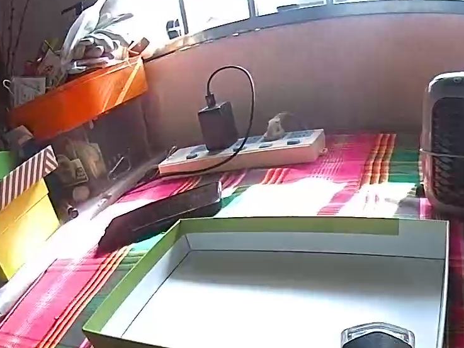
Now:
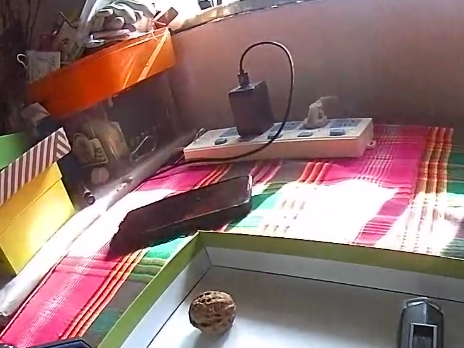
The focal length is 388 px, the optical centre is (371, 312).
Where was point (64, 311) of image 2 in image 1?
[59, 300]
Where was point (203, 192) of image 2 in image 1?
[179, 197]
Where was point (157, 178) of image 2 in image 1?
[134, 192]
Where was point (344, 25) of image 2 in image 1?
[297, 49]
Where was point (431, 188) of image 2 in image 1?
[375, 180]
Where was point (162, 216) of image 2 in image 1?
[144, 218]
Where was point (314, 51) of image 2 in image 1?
[272, 73]
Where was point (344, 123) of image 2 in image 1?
[299, 134]
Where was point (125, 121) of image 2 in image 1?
[103, 143]
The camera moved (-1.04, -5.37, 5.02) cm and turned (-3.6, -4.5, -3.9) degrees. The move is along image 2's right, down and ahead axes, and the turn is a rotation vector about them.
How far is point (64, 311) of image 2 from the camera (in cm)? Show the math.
In image 1: (59, 300)
Lens distortion: too large to triangulate
Estimated depth: about 28.4 cm
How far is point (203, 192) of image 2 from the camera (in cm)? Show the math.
In image 1: (179, 197)
Lens distortion: too large to triangulate
Estimated depth: about 37.6 cm
